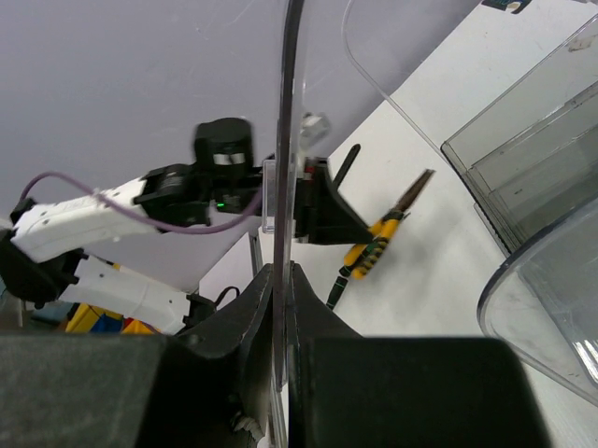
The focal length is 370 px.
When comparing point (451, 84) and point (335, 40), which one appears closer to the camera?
point (451, 84)

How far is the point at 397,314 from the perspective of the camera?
1.646ft

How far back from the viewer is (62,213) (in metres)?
0.459

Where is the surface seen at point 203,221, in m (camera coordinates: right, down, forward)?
(-0.120, -0.010, 0.457)

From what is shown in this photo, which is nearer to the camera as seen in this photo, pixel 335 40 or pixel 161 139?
pixel 335 40

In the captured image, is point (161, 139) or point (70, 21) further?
point (161, 139)

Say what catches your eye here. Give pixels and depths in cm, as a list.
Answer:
- containers (529,158): 31.7 cm

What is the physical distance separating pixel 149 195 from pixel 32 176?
51.9 centimetres

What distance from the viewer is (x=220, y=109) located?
75.3 centimetres

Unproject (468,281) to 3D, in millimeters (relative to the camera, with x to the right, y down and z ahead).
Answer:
(208, 64, 447)

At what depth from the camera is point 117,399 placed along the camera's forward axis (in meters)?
0.030

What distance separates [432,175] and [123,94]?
592 mm

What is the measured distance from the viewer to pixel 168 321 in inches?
24.58

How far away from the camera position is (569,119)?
30.3 cm

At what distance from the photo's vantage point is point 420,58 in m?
0.755

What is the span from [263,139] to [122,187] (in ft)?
1.285

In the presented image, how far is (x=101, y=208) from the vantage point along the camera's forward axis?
1.473 ft

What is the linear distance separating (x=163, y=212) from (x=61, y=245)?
0.512 ft
